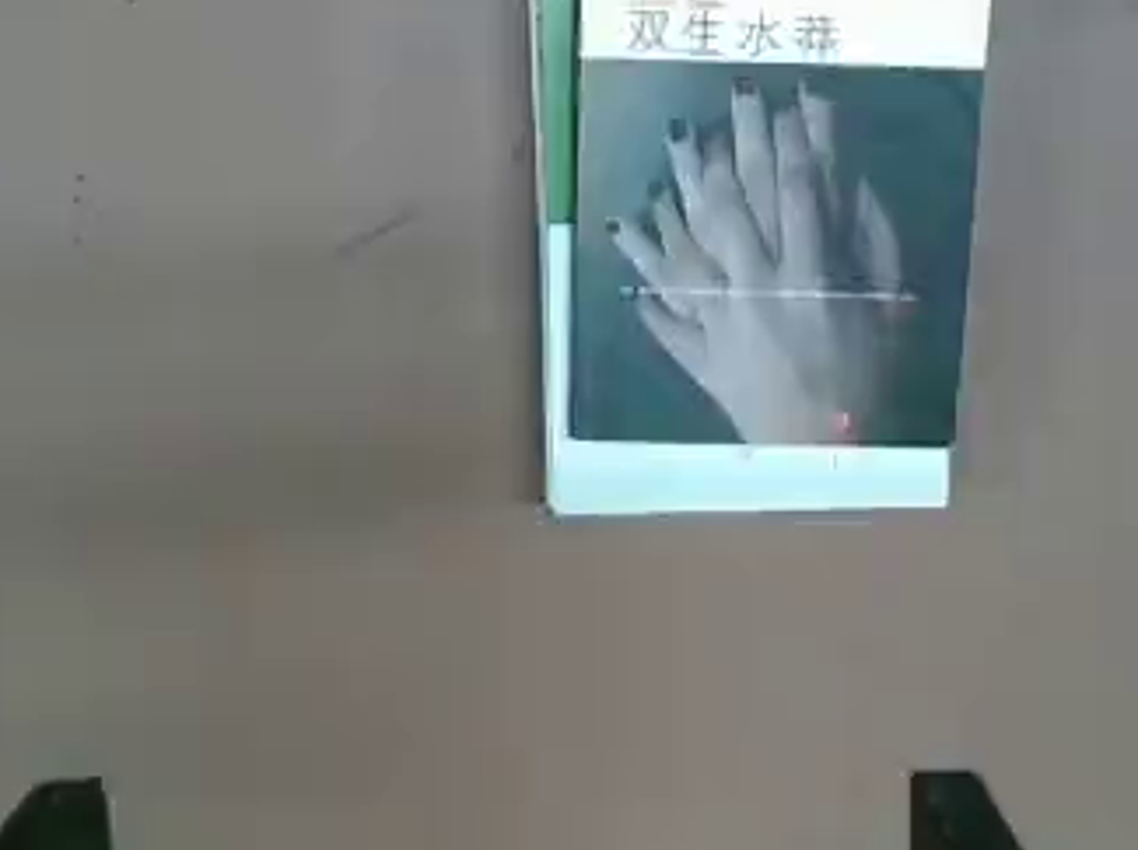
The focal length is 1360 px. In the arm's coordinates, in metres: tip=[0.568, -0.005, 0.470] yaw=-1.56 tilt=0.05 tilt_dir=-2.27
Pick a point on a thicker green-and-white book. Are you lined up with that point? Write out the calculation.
Thicker green-and-white book: at (554, 250)
Spot straight below the gripper: (543, 289)
Gap right in the picture ≈ 0.005 m
Gap up in the picture ≈ 0.017 m
Picture right, in the arm's axes = (cos(yaw), sin(yaw)) = (cos(-1.56), sin(-1.56)) = (0.011, -1.000)
Picture up, in the arm's axes = (-sin(yaw), cos(yaw)) = (1.000, 0.011)
Move = gap right · picture right + gap up · picture up = 0.005 · (0.011, -1.000) + 0.017 · (1.000, 0.011) = (0.017, -0.005) m
Goal = tip + move = (0.568, -0.005) + (0.017, -0.005) = (0.585, -0.010) m
Length of the move = √(0.017² + (-0.005)²) = 0.018 m
Lined up (within 0.02 m)? 0.018 < 0.02, so yes
